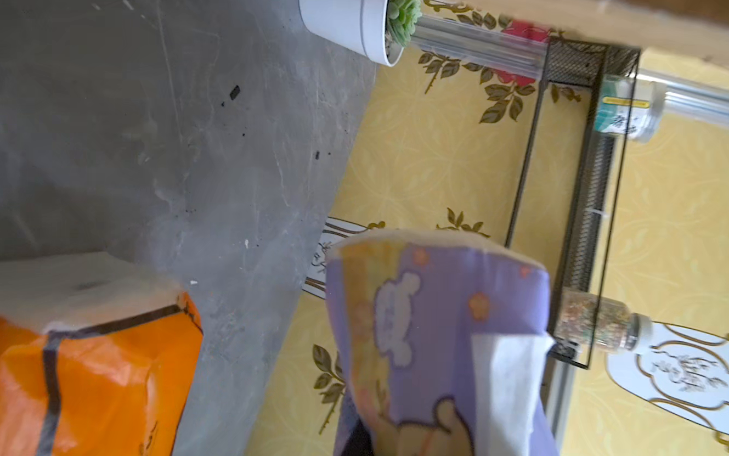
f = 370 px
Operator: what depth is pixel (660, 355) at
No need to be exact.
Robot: 20 inches.
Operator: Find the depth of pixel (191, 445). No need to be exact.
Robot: 15 inches.
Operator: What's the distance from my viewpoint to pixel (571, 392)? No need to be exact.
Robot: 20 inches.
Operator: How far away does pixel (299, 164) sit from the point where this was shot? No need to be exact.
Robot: 17 inches.
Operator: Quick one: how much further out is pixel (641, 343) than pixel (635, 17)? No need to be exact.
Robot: 14 inches.
